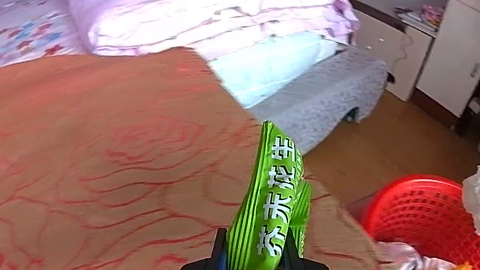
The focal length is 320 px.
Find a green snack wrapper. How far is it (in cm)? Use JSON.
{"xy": [258, 231], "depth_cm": 10.1}
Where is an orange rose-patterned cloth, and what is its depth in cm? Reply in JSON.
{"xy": [51, 187], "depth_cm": 20.1}
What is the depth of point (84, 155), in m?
0.227
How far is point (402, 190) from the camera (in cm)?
31.4
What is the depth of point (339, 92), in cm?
99.4
